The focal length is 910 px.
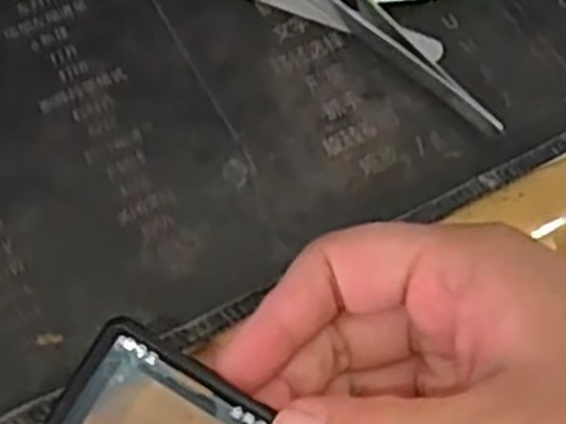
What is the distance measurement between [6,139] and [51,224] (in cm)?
3.4

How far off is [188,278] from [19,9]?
0.371ft

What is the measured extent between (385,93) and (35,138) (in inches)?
4.53

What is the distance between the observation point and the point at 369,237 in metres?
0.238

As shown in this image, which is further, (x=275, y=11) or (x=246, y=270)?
(x=275, y=11)

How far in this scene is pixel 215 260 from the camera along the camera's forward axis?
27.9 centimetres

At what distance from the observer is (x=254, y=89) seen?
30.2 centimetres

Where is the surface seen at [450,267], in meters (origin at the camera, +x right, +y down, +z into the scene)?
(0.041, 0.014, 0.222)

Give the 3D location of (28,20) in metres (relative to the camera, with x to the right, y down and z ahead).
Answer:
(-0.086, -0.065, 0.308)

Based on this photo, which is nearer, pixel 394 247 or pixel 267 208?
pixel 394 247

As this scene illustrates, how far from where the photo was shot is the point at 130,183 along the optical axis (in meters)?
0.287

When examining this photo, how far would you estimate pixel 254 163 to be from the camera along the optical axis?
0.291 m

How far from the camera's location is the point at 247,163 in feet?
0.954

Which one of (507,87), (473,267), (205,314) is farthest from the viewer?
(507,87)

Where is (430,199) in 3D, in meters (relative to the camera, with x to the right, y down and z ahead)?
(0.047, -0.004, 0.288)

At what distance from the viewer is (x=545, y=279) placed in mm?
215

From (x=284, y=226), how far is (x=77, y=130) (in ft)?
0.244

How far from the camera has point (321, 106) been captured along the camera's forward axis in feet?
0.986

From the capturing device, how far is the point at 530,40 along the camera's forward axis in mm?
314

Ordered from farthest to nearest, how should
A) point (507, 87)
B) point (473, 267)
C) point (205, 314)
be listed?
point (507, 87), point (205, 314), point (473, 267)

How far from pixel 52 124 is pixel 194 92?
47mm

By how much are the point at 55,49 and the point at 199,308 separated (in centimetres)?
10.3

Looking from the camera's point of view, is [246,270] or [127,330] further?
[246,270]
